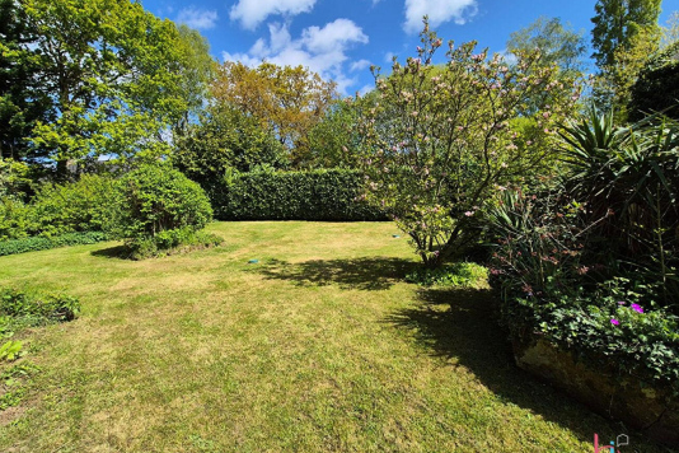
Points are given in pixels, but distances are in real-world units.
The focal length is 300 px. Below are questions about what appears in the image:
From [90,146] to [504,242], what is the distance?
18.2 meters

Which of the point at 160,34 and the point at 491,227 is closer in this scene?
the point at 491,227

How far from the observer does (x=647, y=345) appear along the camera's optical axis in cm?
206

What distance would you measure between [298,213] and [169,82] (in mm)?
11176

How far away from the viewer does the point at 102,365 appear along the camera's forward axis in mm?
2820

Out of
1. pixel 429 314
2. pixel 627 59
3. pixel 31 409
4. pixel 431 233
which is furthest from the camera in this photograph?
pixel 627 59

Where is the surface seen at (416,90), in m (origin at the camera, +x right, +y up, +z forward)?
(1.19, 2.13, 4.73)

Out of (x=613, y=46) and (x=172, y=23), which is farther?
(x=613, y=46)

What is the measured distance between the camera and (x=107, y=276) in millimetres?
5648

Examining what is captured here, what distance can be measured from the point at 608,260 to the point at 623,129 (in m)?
1.43

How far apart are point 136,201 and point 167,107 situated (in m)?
12.7

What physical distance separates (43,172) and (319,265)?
1723cm

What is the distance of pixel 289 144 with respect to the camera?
22673 millimetres

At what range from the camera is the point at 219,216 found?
14.7m

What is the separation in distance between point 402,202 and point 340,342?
2640mm

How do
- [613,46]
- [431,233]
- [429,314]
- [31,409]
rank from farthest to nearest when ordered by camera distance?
[613,46], [431,233], [429,314], [31,409]

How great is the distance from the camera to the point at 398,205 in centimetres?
511

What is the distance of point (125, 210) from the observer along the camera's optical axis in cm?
727

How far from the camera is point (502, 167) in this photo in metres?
4.59

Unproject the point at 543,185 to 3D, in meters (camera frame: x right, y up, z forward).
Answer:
(2.52, 0.53, 3.88)

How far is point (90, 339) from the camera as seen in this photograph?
10.8 ft

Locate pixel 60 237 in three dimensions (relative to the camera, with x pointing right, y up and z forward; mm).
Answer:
(-9147, -333, 9437)

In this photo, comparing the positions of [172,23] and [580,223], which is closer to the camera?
[580,223]
